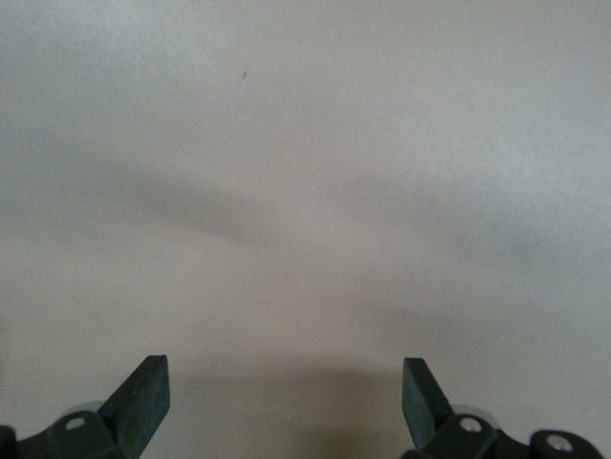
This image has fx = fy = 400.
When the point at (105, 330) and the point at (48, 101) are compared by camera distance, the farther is the point at (105, 330).
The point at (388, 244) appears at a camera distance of 30.6 centimetres.
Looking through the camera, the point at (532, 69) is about 27.0 centimetres away.
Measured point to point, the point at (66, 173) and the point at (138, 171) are 5.3 centimetres apart.
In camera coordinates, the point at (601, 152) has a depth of 28.5 centimetres.
